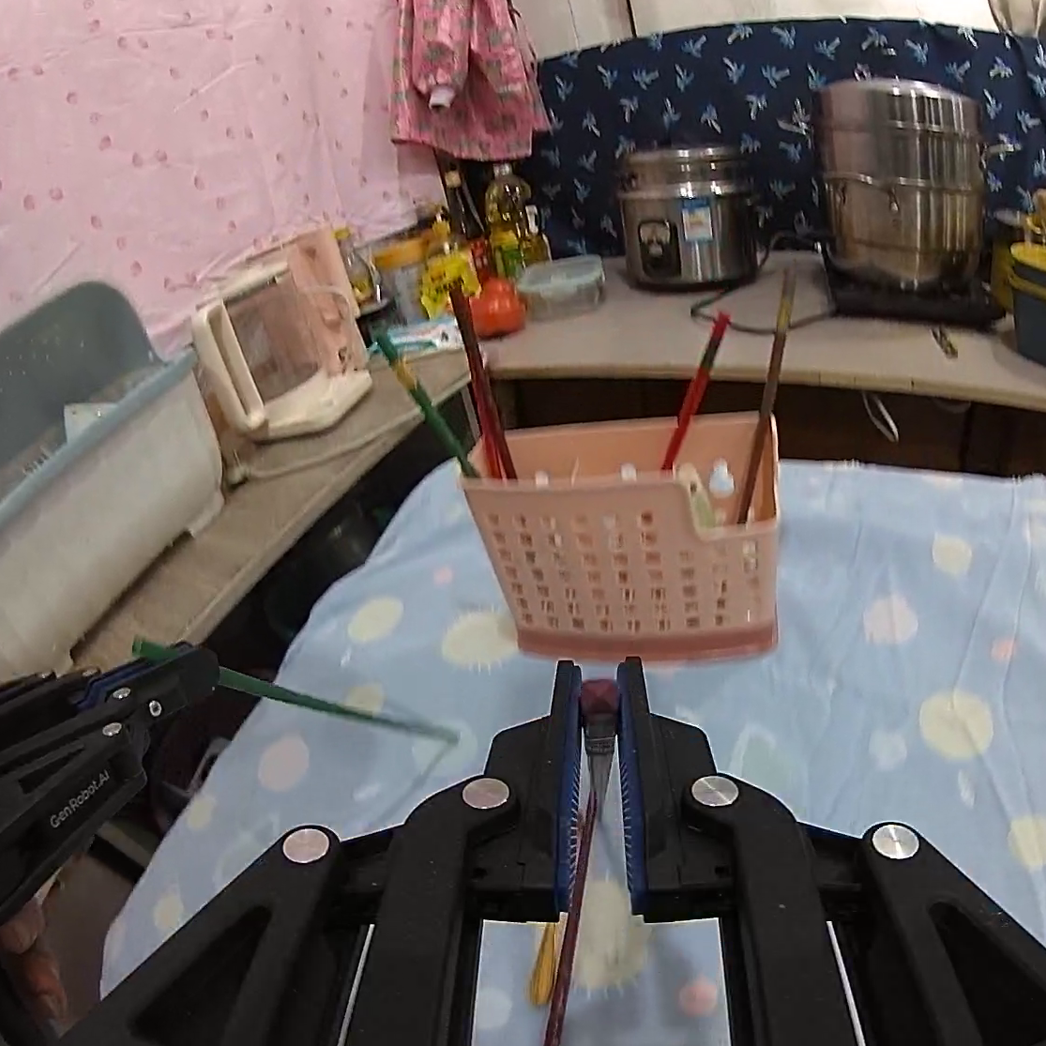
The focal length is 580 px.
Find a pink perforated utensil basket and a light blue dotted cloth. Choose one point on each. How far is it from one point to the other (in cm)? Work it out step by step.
Pink perforated utensil basket: pixel (599, 555), depth ≈ 34.3 cm
Light blue dotted cloth: pixel (975, 674), depth ≈ 31.8 cm
Offset across the image ≈ 25.9 cm
Depth offset = 34.3 - 31.8 = 2.5 cm
Distance = √(offset across the image² + depth offset²) = √(25.9² + 2.5²) = 26.0 cm
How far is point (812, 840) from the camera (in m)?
0.074
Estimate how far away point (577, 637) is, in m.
0.395
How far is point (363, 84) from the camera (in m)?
0.858
